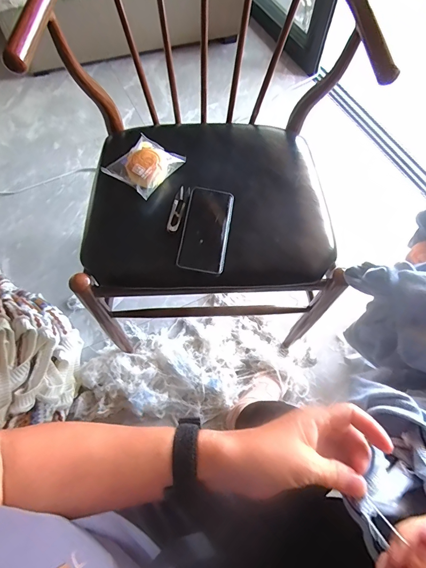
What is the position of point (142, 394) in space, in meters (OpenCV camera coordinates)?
(-0.170, 0.267, 0.831)

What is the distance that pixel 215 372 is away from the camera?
87.1 centimetres

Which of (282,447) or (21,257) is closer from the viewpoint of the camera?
(282,447)

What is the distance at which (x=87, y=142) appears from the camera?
122.8cm

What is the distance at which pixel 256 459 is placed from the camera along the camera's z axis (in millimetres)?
280

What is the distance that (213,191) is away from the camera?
610 millimetres

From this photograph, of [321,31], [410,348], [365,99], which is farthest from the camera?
[365,99]

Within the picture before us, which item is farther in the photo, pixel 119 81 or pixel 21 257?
pixel 119 81

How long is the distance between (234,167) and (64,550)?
59.1 centimetres

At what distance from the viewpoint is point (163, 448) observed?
0.950ft

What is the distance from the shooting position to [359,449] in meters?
0.301

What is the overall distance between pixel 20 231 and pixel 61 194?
0.623 ft

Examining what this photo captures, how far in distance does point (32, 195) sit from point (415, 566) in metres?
1.233

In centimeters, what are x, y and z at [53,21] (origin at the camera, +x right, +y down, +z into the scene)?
(-23.5, -38.5, 50.4)

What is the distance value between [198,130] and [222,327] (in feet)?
1.622

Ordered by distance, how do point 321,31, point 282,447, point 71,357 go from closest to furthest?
point 282,447 → point 71,357 → point 321,31

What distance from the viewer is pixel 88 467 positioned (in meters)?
0.285

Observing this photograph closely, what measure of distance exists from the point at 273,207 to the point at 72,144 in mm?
909

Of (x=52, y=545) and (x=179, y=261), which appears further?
(x=179, y=261)

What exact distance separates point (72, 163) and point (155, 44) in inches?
26.86

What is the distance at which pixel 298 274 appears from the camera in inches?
23.12

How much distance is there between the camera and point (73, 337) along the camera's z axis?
2.939 ft

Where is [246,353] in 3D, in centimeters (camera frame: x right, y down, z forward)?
(8.9, 18.4, 90.4)
